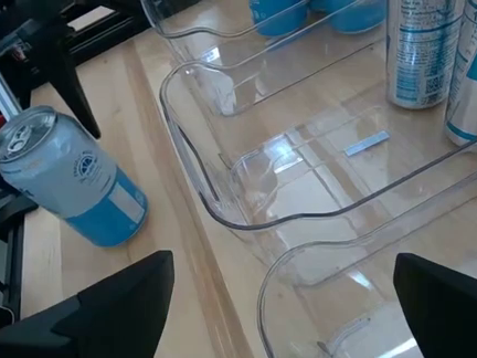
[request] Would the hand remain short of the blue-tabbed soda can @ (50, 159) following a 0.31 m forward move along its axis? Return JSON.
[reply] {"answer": false}
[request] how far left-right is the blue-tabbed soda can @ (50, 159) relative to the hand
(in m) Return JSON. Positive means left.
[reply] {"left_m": 0.156}
